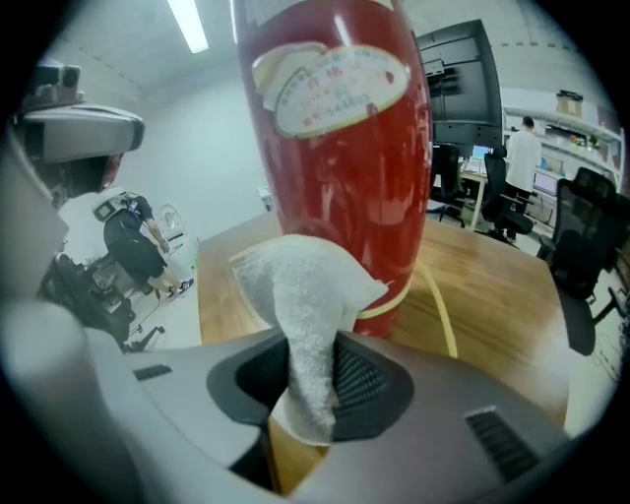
what's the real distance the spot at pixel x=375, y=173 to the thin yellow hose at x=439, y=304
A rough figure will do. That's roughly 215 mm.
Give the depth of the thin yellow hose at x=439, y=304 relative to the camera. A rough figure will do. I'd estimate 166 mm.
How much is the distance from the spot at pixel x=421, y=309 to the spot at pixel x=220, y=159? A rough figure will do. ~2530 mm
Is the spot at pixel x=375, y=173 nearer than 80 mm to the camera or not? yes
Quick one: the spot at pixel x=376, y=214 nearer the lens than the spot at pixel x=419, y=297? yes
Can you tell if the spot at pixel x=337, y=234 is closer to the camera than the spot at pixel x=220, y=159? yes
